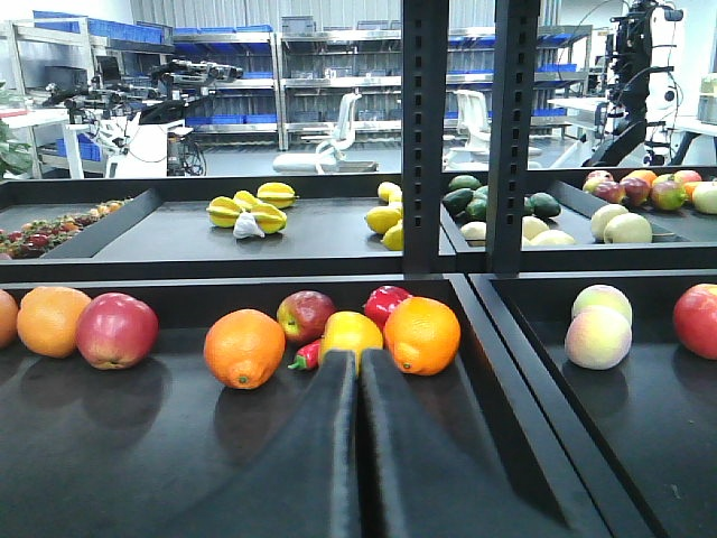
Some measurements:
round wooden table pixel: Round wooden table not visible.
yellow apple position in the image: (350, 332)
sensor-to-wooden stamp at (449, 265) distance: No wooden stamp in view.
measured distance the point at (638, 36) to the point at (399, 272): 1.977 m.
